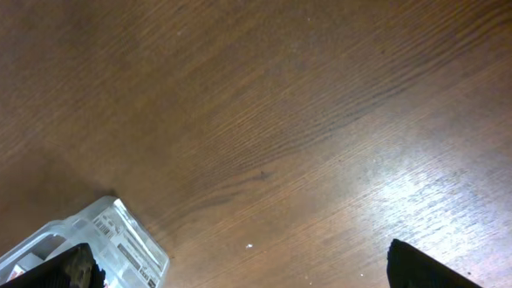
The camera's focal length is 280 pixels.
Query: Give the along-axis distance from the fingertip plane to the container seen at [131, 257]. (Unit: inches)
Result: 5.2
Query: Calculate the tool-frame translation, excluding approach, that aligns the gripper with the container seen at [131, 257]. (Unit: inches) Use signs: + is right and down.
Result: -3.8, 5.1
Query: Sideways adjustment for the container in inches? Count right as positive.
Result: -3.8
